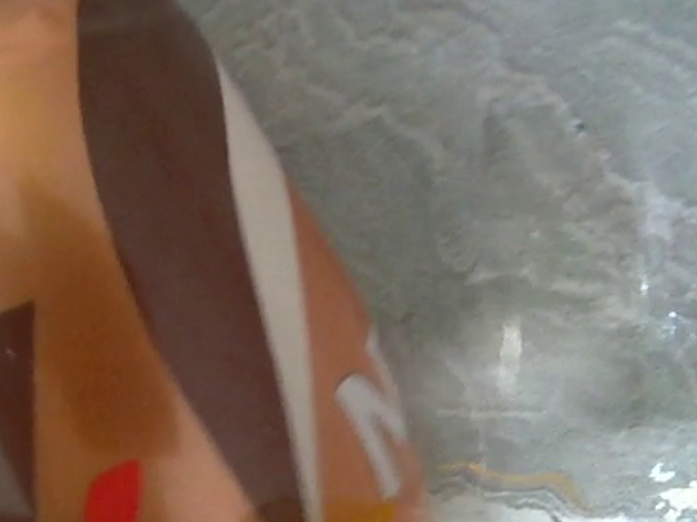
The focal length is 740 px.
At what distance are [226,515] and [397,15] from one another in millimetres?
58

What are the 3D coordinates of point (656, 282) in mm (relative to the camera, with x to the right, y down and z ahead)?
(41, 3, 102)

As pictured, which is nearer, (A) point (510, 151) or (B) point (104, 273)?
(B) point (104, 273)

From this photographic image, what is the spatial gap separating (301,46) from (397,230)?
26 millimetres

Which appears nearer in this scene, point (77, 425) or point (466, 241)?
point (77, 425)

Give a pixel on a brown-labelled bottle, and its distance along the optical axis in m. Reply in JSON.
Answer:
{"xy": [74, 312], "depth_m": 0.055}

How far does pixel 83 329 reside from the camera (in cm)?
5.5

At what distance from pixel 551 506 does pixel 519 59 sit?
7.0 centimetres

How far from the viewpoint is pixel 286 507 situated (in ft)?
0.204

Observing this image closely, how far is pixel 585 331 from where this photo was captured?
105 millimetres

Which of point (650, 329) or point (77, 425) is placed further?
point (650, 329)

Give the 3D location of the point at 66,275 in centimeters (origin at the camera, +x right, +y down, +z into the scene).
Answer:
(-2.2, 0.1, 5.5)

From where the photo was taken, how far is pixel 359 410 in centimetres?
7.1

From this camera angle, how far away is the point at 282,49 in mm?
87

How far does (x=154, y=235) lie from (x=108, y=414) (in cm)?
1.5

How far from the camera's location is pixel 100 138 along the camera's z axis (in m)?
0.057

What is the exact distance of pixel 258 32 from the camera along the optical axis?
8.6cm

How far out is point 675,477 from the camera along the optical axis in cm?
11.7
